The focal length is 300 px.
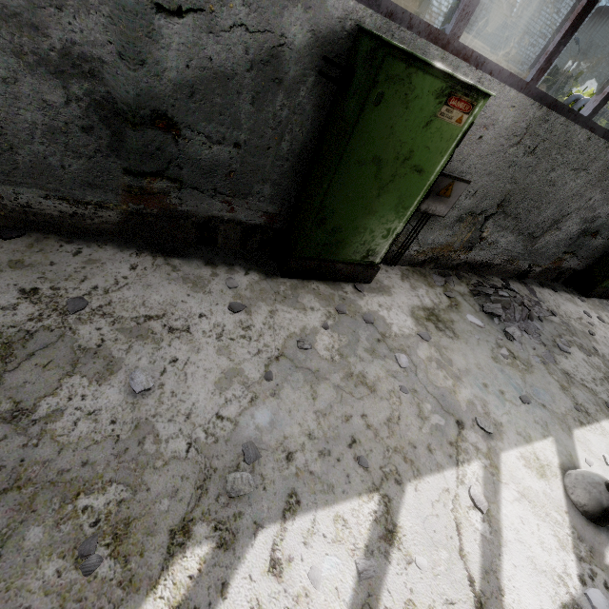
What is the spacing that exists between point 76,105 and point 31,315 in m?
1.74

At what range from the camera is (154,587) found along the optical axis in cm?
170

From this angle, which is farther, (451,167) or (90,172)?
(451,167)

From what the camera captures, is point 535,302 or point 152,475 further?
point 535,302

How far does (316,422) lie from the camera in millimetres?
2713

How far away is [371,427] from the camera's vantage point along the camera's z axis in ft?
9.43

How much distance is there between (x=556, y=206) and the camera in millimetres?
5195

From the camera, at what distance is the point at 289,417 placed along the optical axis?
2662 millimetres

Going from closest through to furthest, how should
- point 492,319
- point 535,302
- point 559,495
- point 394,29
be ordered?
point 394,29 → point 559,495 → point 492,319 → point 535,302

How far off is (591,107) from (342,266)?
3.83m

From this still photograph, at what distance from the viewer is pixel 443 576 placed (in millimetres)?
2242

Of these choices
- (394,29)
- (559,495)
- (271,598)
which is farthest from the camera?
(559,495)

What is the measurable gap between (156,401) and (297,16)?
10.6 ft

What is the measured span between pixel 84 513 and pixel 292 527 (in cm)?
130

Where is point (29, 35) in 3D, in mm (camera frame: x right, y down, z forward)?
(-1903, -1857, 2104)

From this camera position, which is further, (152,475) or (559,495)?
(559,495)

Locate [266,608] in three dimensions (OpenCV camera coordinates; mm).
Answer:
(-222, 1799, 1802)

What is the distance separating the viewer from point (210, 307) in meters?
3.18

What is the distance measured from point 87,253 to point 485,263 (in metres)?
6.38

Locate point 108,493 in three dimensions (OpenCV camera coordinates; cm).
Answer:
(-123, 118, 190)

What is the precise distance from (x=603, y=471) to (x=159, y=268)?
559 cm

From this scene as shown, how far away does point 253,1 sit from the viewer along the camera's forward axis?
229 cm

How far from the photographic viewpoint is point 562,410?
4.07m
